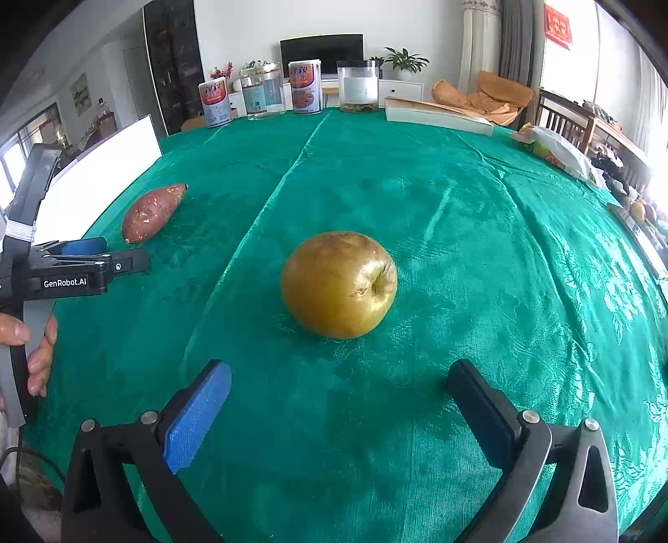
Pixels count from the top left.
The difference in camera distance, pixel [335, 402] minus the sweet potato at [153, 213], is -7.3 centimeters.
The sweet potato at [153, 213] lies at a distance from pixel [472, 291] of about 25.7 centimeters.
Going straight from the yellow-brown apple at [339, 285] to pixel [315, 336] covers 4.3 centimeters.
